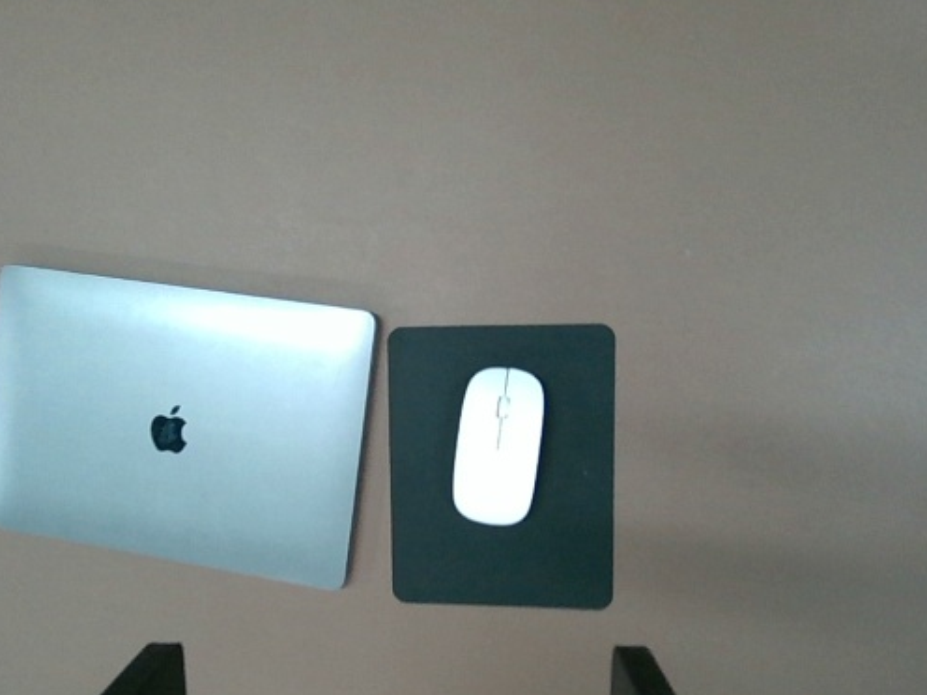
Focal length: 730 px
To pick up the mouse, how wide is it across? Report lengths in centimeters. 5.7 cm.
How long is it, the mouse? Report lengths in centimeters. 11.4 cm.
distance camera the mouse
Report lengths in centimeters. 52.1 cm.
